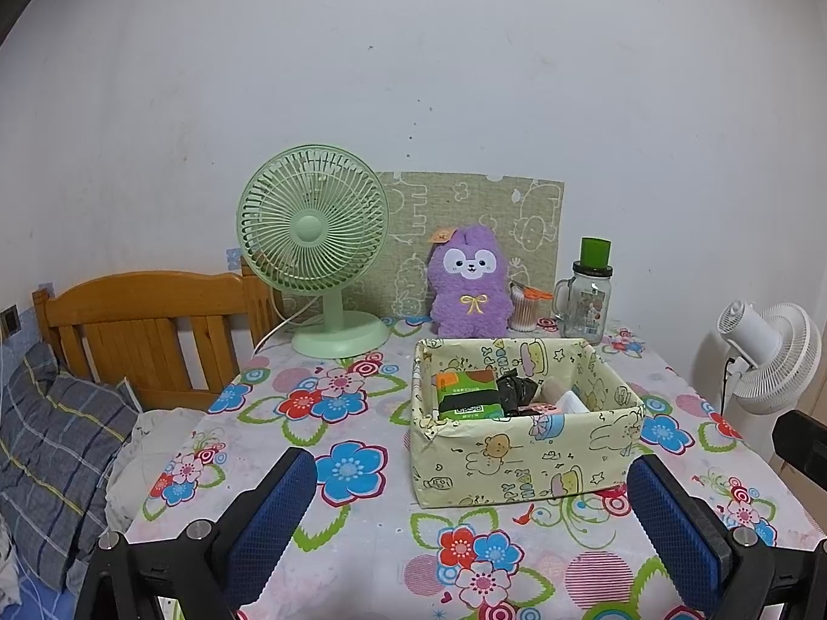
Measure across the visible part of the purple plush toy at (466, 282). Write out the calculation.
Physical size ≈ 13.3 cm
Endpoints: (430, 286), (507, 279)
Size in pixels = sqrt((507 - 430)^2 + (286 - 279)^2) = 77 px
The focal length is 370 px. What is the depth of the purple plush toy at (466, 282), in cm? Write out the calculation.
Distance from the camera = focal length * physical size / size in pixels = 370 * 13.3 / 77 = 63.9 cm
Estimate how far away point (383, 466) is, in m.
0.360
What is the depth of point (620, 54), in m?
0.560
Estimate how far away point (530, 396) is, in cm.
39.3
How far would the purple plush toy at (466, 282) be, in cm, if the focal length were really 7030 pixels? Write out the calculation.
Distance from the camera = focal length * physical size / size in pixels = 7030 * 13.3 / 77 = 1214.3 cm
